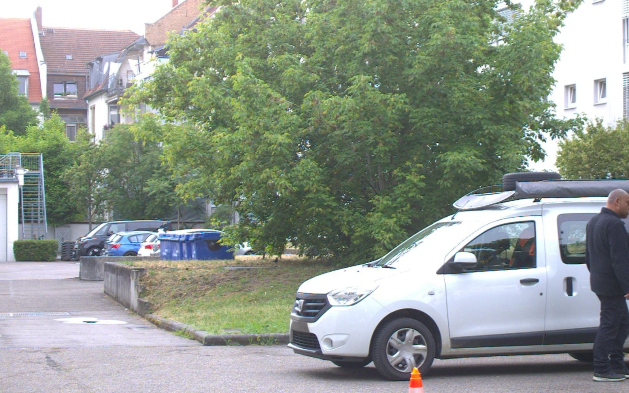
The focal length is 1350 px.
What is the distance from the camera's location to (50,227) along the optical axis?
77100 mm

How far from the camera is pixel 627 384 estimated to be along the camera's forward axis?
12.6m

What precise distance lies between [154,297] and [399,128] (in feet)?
17.7

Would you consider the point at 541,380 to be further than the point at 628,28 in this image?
No

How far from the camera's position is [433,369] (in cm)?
1284

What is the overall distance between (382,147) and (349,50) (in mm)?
2953

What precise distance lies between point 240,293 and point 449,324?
450 inches

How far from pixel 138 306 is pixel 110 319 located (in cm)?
138

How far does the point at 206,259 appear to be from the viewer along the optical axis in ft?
105

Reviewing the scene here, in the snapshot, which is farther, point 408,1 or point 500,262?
point 408,1

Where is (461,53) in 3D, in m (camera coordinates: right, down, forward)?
(2.50, -2.41, 23.06)

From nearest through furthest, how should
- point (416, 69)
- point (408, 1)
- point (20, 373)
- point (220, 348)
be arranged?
point (20, 373), point (220, 348), point (408, 1), point (416, 69)

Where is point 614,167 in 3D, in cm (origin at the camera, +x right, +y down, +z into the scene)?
(694, -65, 3134)

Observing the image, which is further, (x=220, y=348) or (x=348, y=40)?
(x=348, y=40)

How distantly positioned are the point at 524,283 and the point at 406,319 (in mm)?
1250

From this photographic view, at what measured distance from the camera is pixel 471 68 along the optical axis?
26.0m

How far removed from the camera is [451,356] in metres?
13.0

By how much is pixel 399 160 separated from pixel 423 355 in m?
11.1

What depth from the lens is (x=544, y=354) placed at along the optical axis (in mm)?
13266

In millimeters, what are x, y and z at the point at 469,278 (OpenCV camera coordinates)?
(1494, 784, 13044)

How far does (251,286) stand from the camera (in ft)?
79.6

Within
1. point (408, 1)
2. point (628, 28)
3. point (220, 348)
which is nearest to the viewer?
point (220, 348)

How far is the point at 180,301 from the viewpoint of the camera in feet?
79.7
